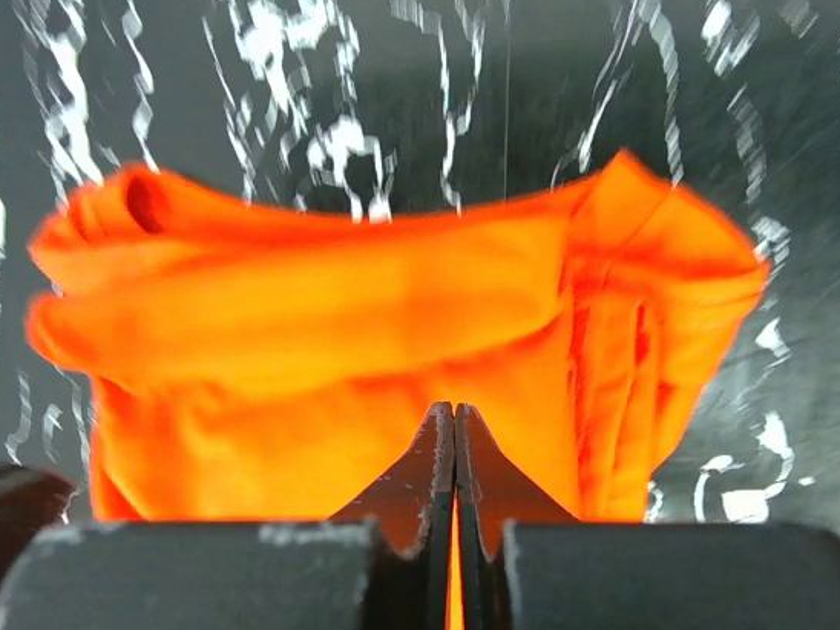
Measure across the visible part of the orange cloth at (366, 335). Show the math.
True span ≈ 22.9 cm
Edges: (28, 335), (731, 337)
Apparent span = √((731 - 28)² + (337 - 335)²) = 703 px
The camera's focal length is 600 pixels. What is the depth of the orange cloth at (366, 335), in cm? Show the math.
Distance = focal length × true span / apparent span = 600 × 22.9 / 703 = 19.5 cm
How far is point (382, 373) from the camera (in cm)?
20.5
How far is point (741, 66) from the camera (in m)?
0.193
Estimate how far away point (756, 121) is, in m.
0.194
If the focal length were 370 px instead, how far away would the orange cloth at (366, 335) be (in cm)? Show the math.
Distance = focal length × true span / apparent span = 370 × 22.9 / 703 = 12.1 cm
